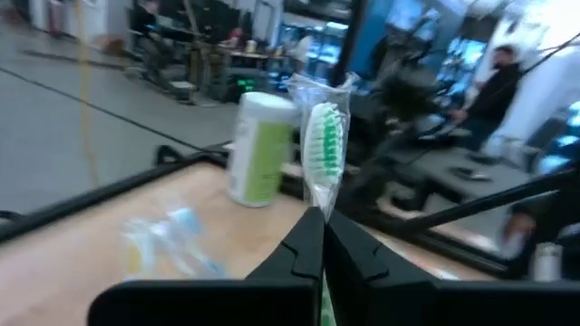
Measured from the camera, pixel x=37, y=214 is 1.4ft away.
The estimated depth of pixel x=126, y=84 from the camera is 14.3ft.
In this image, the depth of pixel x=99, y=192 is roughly 1.6ft.
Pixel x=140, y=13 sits 13.9ft from the camera.
